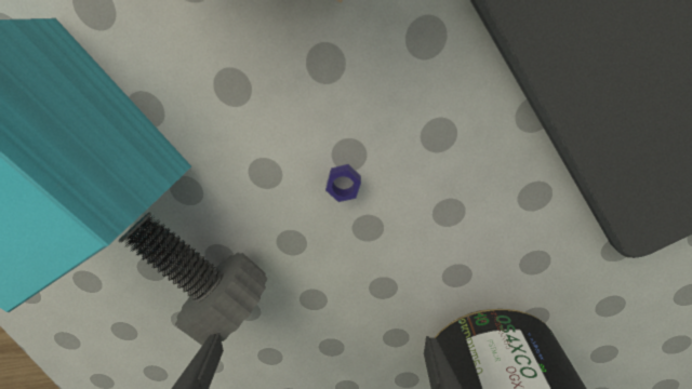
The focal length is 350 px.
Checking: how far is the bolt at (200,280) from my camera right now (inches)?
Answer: 5.6 inches from the camera.
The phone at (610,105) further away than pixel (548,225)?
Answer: no
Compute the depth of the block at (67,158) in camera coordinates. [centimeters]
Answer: 9.8 centimeters, roughly.
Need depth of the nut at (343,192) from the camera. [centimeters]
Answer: The camera is 14.6 centimeters from the nut at (343,192).
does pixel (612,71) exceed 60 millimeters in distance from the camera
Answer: yes
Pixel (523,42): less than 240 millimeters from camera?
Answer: yes
